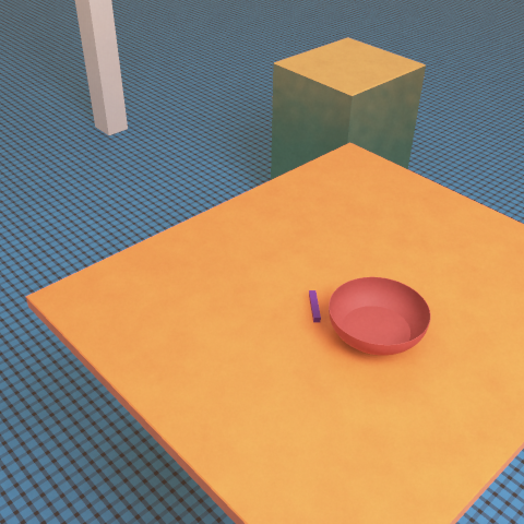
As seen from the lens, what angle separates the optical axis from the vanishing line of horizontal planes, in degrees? 38
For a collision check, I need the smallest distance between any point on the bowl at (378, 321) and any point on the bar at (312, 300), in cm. 2.5
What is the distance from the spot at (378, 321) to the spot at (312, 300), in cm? 12.5
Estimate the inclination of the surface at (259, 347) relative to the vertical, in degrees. 90
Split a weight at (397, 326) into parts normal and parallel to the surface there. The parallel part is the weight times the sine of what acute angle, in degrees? 0
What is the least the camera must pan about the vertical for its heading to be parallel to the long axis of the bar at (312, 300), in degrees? 4
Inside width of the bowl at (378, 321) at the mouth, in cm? 17.1
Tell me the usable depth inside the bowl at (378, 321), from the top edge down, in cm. 4.7
